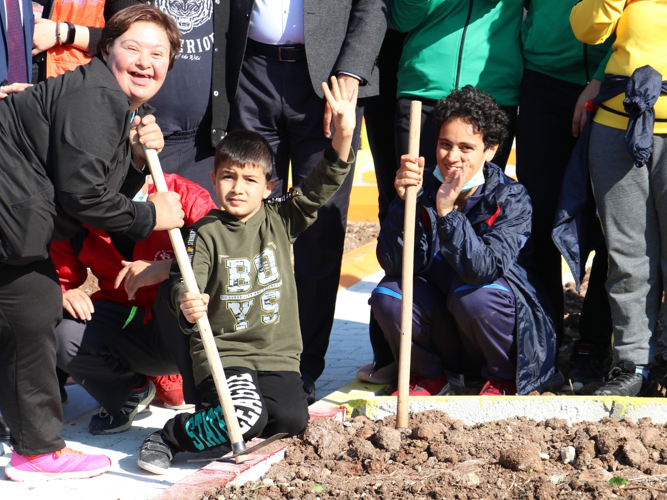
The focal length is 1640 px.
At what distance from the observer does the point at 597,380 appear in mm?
8022

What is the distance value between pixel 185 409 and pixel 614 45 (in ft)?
8.98

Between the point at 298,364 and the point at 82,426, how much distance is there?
1239 mm

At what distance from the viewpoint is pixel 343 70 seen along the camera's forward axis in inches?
304

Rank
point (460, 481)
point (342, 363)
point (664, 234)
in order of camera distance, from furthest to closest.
1. point (342, 363)
2. point (664, 234)
3. point (460, 481)

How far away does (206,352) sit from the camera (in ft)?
20.6

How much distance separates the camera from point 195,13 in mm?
8138

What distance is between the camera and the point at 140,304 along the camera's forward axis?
778 centimetres

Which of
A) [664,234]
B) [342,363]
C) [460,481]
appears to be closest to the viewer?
[460,481]

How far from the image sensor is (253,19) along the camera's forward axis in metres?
7.99

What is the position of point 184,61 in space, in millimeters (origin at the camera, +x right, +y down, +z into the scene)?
(-737, -931, 8100)

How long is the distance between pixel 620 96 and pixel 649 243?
2.19 feet

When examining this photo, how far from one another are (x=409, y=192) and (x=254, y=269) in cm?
75

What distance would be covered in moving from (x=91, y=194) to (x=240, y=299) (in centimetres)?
114

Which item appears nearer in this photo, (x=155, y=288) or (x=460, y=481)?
(x=460, y=481)

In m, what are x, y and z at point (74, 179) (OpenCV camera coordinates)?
(-0.91, -0.25, 5.79)

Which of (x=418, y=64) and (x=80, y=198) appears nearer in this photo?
(x=80, y=198)

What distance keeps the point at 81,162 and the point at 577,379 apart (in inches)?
124

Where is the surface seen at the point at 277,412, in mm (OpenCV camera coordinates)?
(-227, 653, 6596)

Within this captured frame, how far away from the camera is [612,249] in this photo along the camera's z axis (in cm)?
728

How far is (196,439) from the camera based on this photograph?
647 cm

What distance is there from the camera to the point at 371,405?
7.28 m

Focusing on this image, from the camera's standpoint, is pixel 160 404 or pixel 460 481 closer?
pixel 460 481
